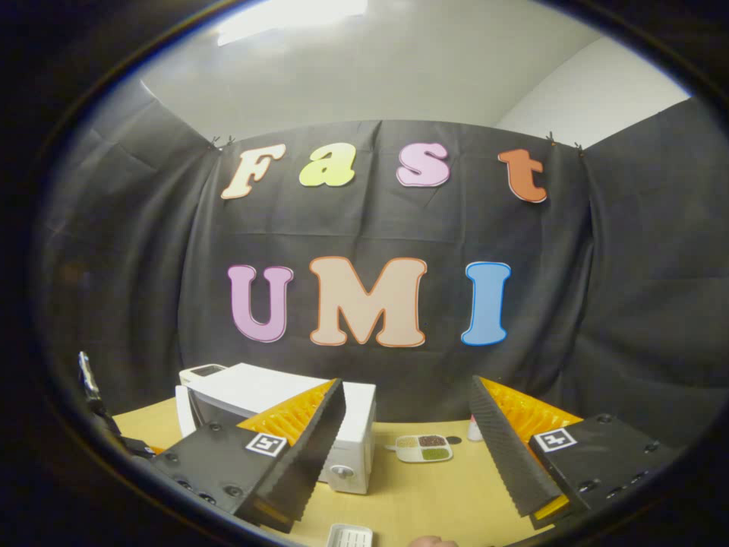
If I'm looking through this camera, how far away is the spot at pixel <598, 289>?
0.523m

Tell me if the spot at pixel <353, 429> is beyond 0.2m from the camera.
yes

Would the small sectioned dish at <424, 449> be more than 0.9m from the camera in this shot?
no

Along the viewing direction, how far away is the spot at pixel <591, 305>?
0.544m

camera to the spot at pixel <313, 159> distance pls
0.830m

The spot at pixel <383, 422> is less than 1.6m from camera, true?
yes

